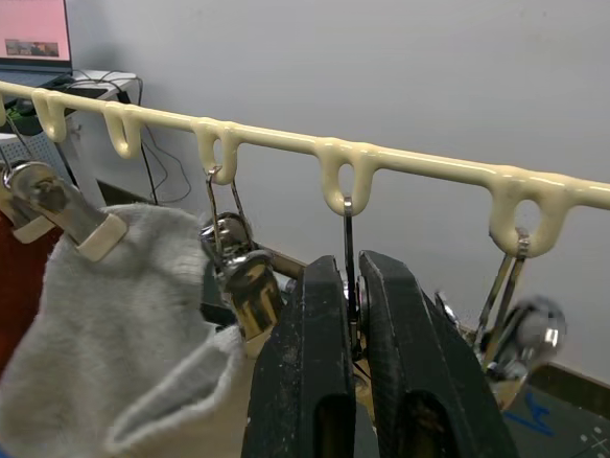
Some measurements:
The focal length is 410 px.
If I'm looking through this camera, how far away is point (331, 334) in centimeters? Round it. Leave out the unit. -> 7
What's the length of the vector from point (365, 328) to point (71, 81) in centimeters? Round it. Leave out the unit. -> 117
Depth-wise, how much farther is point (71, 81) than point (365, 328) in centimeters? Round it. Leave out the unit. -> 93
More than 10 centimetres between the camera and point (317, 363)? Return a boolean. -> False
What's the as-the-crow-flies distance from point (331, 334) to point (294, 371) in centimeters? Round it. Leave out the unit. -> 1
